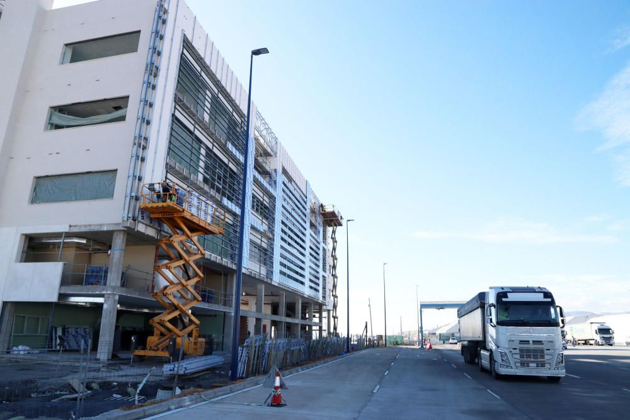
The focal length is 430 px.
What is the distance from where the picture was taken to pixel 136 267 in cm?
2709

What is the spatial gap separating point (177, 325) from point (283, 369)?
10041 millimetres

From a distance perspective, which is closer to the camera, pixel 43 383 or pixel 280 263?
pixel 43 383

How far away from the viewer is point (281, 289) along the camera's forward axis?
155 ft

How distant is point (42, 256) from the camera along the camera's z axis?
26.7 metres

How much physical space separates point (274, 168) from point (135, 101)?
21670 millimetres

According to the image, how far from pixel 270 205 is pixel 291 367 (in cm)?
2499

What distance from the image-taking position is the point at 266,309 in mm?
67938

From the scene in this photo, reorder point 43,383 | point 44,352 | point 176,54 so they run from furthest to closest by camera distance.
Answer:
point 176,54 → point 44,352 → point 43,383

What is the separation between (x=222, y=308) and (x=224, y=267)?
3.22 meters

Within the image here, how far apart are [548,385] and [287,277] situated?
34.5 meters

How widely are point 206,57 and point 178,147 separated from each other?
320 inches

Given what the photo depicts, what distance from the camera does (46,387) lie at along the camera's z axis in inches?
493

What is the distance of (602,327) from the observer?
6512 centimetres

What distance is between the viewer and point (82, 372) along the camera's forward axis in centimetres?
1720

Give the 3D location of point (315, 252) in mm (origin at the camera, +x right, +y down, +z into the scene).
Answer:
(140, 6327, 63781)

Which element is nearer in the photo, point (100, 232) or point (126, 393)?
point (126, 393)

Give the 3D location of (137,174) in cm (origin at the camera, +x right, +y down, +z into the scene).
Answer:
(-982, -199, 2392)

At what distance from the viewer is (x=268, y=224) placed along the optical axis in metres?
44.0

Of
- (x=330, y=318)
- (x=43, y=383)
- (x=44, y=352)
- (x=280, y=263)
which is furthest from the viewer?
(x=330, y=318)

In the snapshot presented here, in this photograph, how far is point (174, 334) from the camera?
74.8ft

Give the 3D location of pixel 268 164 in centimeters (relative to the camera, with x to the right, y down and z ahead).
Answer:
(-491, -488, 4581)

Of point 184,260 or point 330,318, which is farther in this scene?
point 330,318
